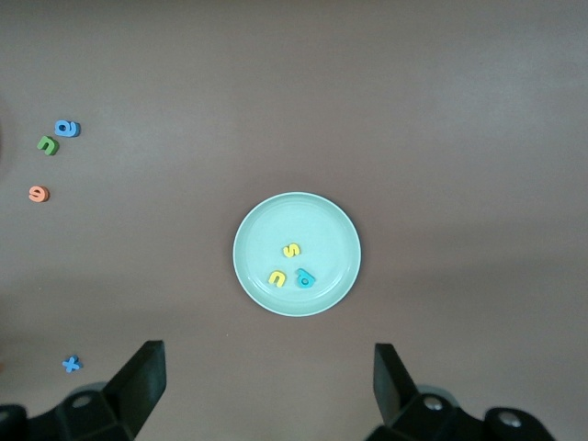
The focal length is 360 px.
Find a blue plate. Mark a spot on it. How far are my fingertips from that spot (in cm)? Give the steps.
Where the fingertips would meet: pixel (272, 351), depth ≈ 16.4 cm
Blue plate: pixel (307, 220), depth ≈ 56.2 cm
Ahead = object depth - fingertip depth = 56.2 - 16.4 = 39.8 cm
Right of the fingertips ≈ 2.8 cm
Down from the fingertips ≈ -6.1 cm
Distance = √(ahead² + right² + down²) = √(39.8² + 2.8² + (-6.1)²) = 40.4 cm
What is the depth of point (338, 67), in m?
0.53
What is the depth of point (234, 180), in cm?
56.2
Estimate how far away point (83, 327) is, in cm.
60.7
